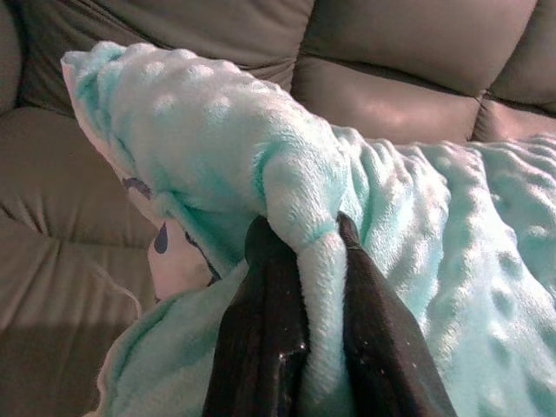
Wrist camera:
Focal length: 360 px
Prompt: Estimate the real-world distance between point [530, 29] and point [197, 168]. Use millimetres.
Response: Just about 1066 millimetres.

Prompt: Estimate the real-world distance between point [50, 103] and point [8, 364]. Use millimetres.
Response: Just about 457 millimetres.

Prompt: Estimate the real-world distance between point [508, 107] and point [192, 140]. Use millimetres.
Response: Just about 1101 millimetres.

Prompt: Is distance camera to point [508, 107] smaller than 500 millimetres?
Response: No

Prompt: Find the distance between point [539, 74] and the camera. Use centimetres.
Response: The camera is 90.1 centimetres from point [539, 74].

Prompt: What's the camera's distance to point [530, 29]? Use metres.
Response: Estimated at 0.851 metres.

